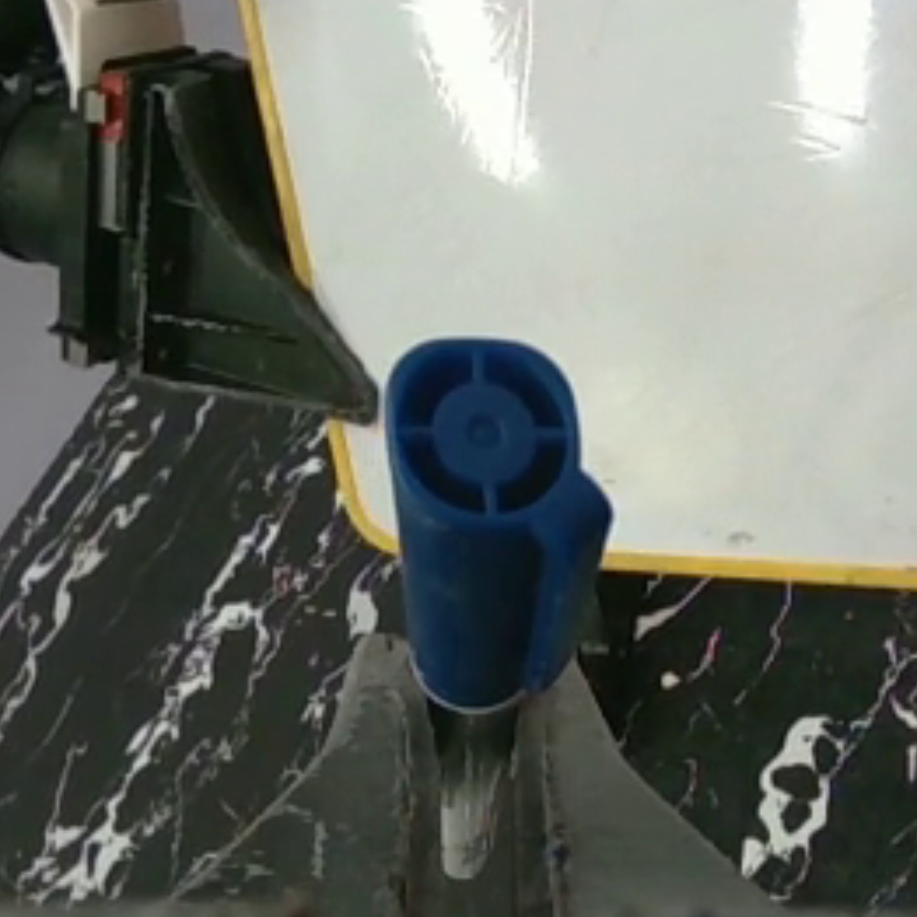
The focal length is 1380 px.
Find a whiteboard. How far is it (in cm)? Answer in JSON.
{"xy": [897, 117], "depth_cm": 33.9}
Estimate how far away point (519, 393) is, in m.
0.10
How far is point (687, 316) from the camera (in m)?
0.39
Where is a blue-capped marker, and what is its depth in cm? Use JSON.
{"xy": [502, 512], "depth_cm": 9.7}
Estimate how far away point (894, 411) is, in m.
0.37
